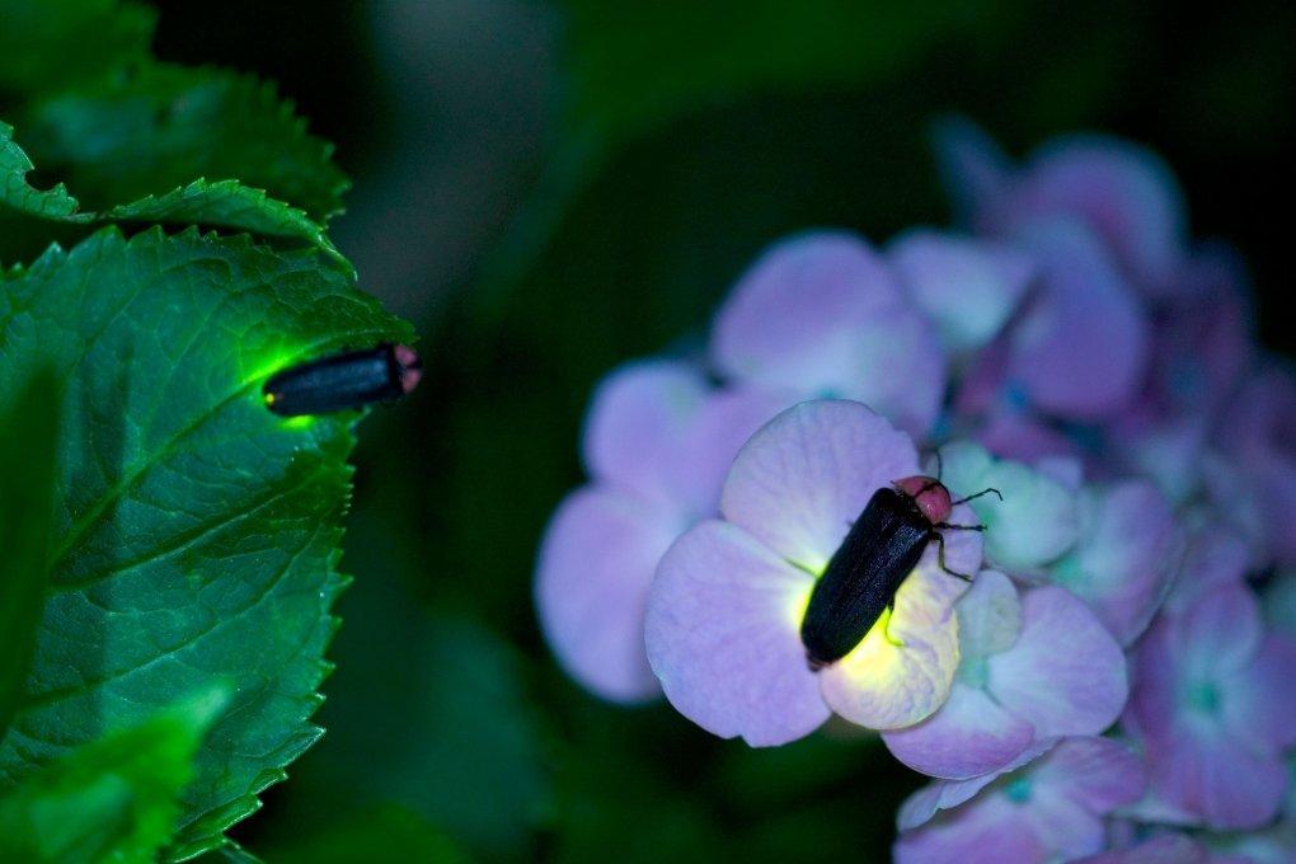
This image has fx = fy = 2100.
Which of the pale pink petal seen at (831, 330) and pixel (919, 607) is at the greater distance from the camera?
From the camera's viewpoint, the farther of the pale pink petal seen at (831, 330) and pixel (919, 607) is the pale pink petal seen at (831, 330).
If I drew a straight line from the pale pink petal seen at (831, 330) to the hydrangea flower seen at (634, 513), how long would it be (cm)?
The straight-line distance between the pale pink petal seen at (831, 330) and the hydrangea flower seen at (634, 513) is 2.3cm.
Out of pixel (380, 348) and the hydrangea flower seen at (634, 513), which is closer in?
Measured from the camera, the closer of pixel (380, 348) and the hydrangea flower seen at (634, 513) is pixel (380, 348).
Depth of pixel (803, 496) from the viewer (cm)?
In this image, the depth of pixel (803, 496) is roughly 13.2cm.
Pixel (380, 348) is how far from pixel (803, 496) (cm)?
The Euclidean distance from pixel (803, 496) to pixel (380, 348) measures 2.8cm.
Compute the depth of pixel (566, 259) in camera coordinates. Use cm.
Along the camera's viewing axis, pixel (566, 259) is 19.5cm out.
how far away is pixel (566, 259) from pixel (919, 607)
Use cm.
Taking depth into account, pixel (919, 607) and pixel (566, 259) are 7.5cm apart.
